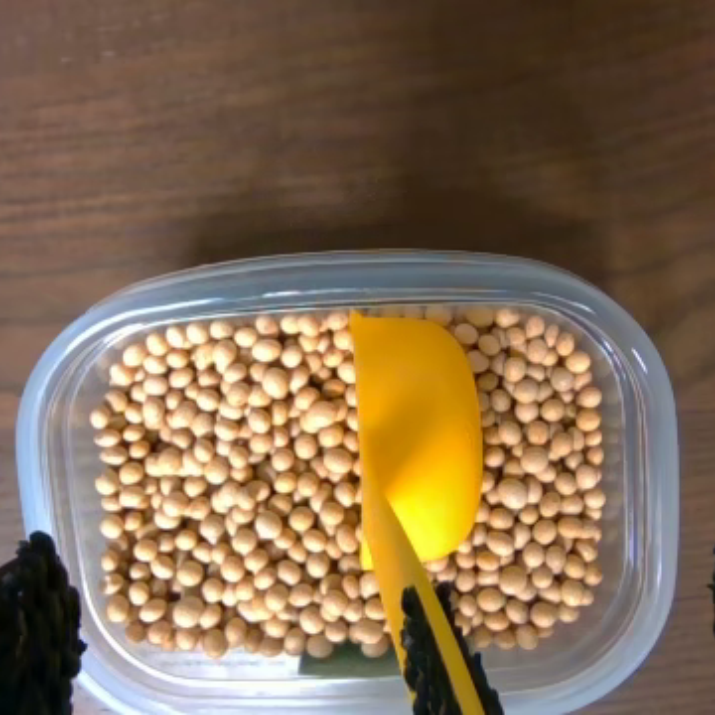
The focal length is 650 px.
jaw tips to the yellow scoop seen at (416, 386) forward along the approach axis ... 6.1 cm
